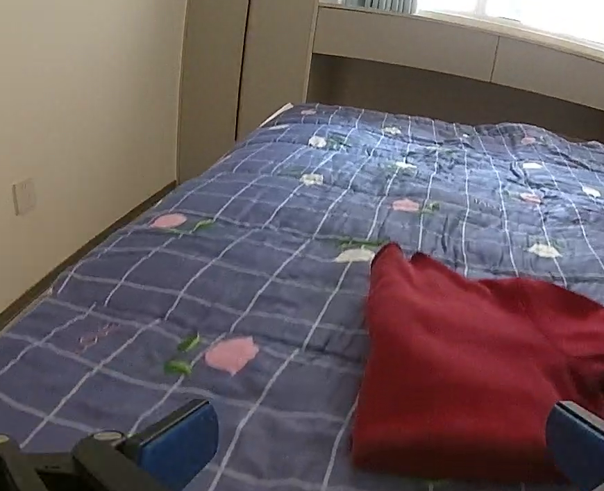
By how much does the camera's distance to point (x=466, y=33) exceed its distance to the red garment located at (x=468, y=369) (millimetres)? A rough figure will do. Say it as you would aloud. -> One thousand four hundred eleven millimetres
What distance separates point (x=336, y=400) from the camera (millimetres)? A rough figure will do. Say it as you would aloud. -> Three hundred seventy-six millimetres
Nearer to camera: the bed located at (x=253, y=286), or point (x=484, y=84)? -> The bed located at (x=253, y=286)
How far back from the lens is point (x=177, y=450) (millimetres)? A rough figure will do. Say it as you would aloud. -> One hundred seventeen millimetres
